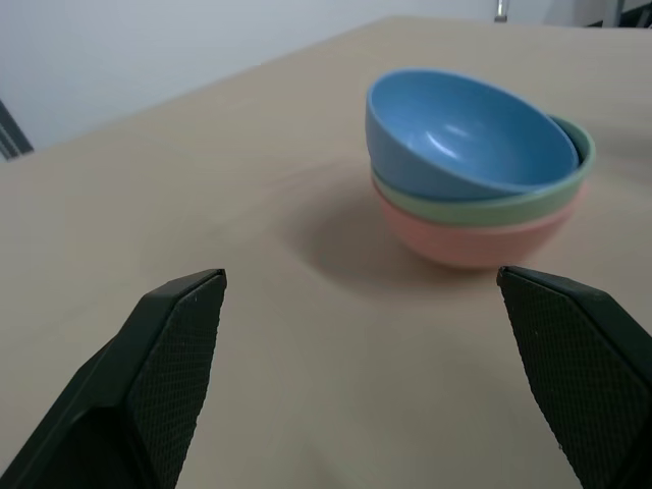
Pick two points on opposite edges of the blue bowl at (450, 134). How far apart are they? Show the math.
True size: about 12.6 cm
Opposite edges: (367, 134), (565, 134)
Apparent size = 565 - 367 = 198 px
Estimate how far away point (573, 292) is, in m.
0.075
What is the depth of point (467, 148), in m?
0.286
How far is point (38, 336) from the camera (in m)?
0.292
